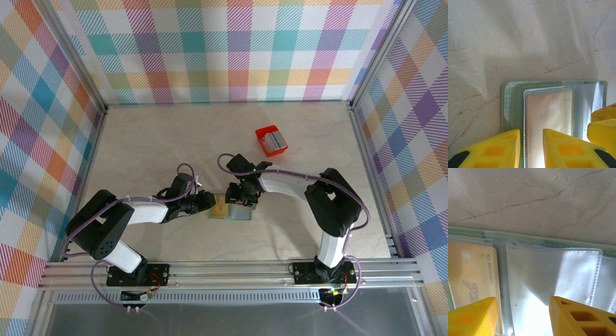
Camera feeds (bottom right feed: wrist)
Is it the surface at (532, 265) or the surface at (463, 324) that's farther from the camera?
=> the surface at (532, 265)
Is it the surface at (591, 205) or the surface at (482, 245) that's farther from the camera?
=> the surface at (482, 245)
Is it the surface at (560, 232) or the surface at (464, 265) that's farther from the camera?
=> the surface at (464, 265)
Camera distance of the surface at (522, 222) (cm)?
=> 8.8cm
How far off is the surface at (591, 205) from the surface at (482, 245) (cm)?
=> 7.4cm
